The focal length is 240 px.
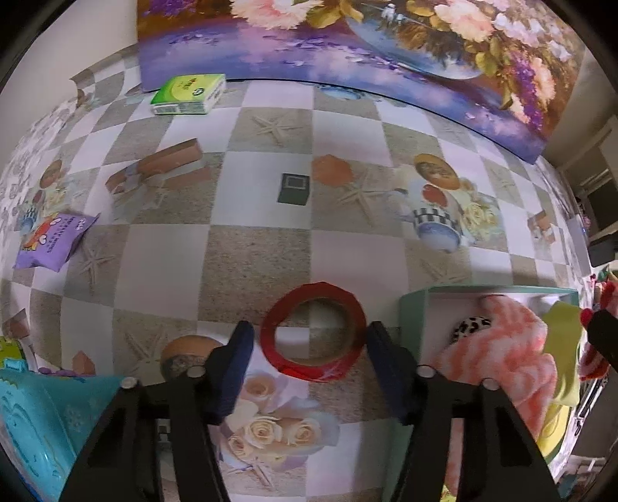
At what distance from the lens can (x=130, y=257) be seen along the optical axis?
0.432ft

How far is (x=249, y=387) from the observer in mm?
122

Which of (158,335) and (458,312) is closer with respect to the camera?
(158,335)

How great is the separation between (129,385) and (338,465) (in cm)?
13.2

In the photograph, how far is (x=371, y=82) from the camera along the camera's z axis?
19.6cm

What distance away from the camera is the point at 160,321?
0.124 m

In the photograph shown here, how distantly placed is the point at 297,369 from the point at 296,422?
4.1cm

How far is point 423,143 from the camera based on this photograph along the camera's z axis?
0.194m

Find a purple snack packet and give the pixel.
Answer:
(54, 241)

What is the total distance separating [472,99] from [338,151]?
0.713ft

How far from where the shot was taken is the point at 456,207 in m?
0.177

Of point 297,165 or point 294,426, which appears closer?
point 294,426

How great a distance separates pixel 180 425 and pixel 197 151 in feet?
0.602

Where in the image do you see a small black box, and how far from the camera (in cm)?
(293, 189), 15.9 cm

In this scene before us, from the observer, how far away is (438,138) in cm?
20.2

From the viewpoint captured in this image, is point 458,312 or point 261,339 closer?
point 261,339

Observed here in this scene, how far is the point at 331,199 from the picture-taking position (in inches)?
6.33

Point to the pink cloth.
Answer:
(510,347)

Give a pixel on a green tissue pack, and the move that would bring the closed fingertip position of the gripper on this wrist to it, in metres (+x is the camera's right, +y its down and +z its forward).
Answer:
[189, 94], offset (-0.106, -0.188, 0.021)

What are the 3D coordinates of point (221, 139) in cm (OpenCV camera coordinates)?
(-7.1, -10.3, 16.6)

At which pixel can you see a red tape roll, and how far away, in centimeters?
(313, 328), 13.6 centimeters

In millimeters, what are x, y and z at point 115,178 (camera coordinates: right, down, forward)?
(-167, -75, 146)
